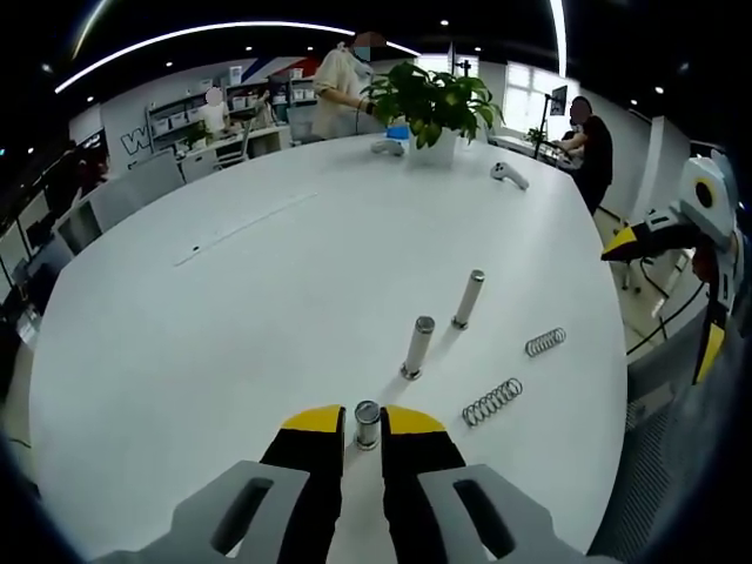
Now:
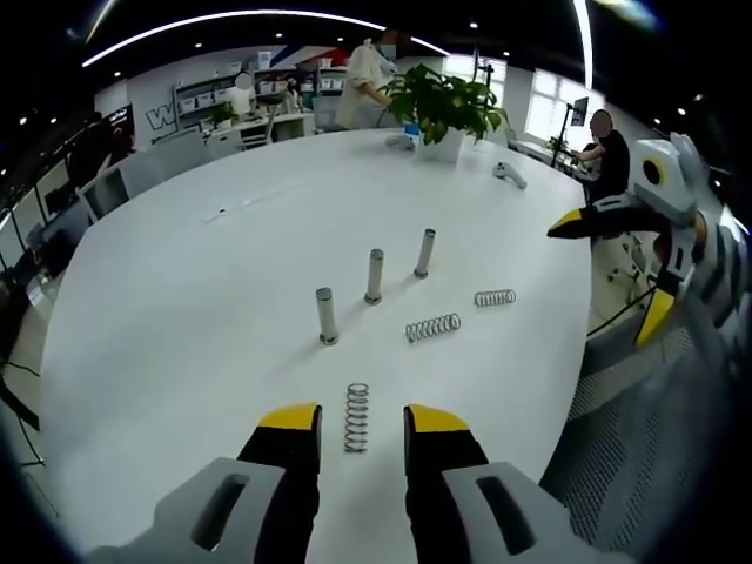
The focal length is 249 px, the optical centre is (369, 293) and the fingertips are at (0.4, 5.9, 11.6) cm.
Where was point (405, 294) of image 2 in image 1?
[449, 354]
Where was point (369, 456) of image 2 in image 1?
out of view
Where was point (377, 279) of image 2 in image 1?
[422, 351]
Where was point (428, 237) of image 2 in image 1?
[474, 281]
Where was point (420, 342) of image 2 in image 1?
[482, 423]
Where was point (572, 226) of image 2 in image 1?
[625, 248]
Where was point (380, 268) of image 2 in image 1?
[426, 341]
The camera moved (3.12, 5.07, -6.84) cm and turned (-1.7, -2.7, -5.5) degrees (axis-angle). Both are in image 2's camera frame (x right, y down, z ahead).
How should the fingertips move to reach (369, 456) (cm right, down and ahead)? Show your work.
Match in image 1: out of view, so can't triangulate
Estimated depth ≈ 14.7 cm
Right of the camera ≈ 0.0 cm
Down from the camera ≈ 11.4 cm
From the fingertips = (right, down, depth) - fingertips = (0.0, 11.4, 14.7) - (0.4, 5.9, 11.6) = (-0.4, 5.5, 3.1) cm
Between the fingers? no
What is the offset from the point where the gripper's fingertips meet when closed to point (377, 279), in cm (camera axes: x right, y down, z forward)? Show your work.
Match in image 1: (422, 351)
Lens distortion: small
With the camera's turn undone = (422, 351) rotated by (1.7, 2.7, 5.5) degrees = (428, 349)
Parallax in y = 349 - 279 = 70 px
Pixels from centre = 349 - 293 = 56 px
Depth = (focal length * move down - pixels from centre * move ahead) / parallax = (249 * 5.07 - 56 * (-6.84)) / 70 = (1262.43 - (-383.04)) / 70 = 1645.47 / 70 = 23.5 cm
Right of the camera = (x - centre x) * depth / focal length = (377 - 369) * 23.5 / 249 = 0.8 cm
Down from the camera = (y - centre y) * depth / focal length = (279 - 293) * 23.5 / 249 = -1.3 cm
From the fingertips = (right, down, depth) - fingertips = (0.8, -1.3, 23.5) - (0.4, 5.9, 11.6) = (0.4, -7.2, 11.9) cm
Between the fingers? no
